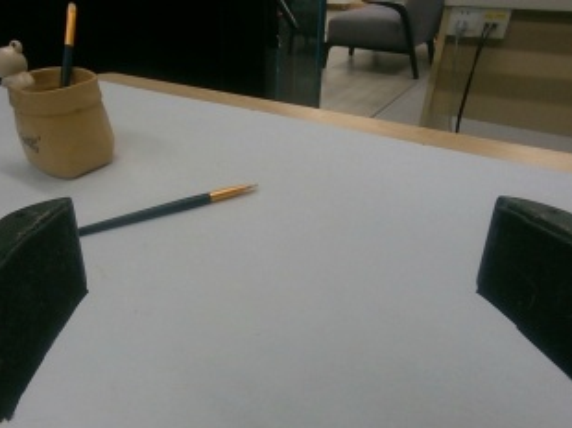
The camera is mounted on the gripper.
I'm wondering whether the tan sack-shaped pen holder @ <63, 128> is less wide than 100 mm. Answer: yes
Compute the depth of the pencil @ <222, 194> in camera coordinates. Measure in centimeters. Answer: around 31.1 cm
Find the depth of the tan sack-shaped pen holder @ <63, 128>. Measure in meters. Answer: around 0.325 m
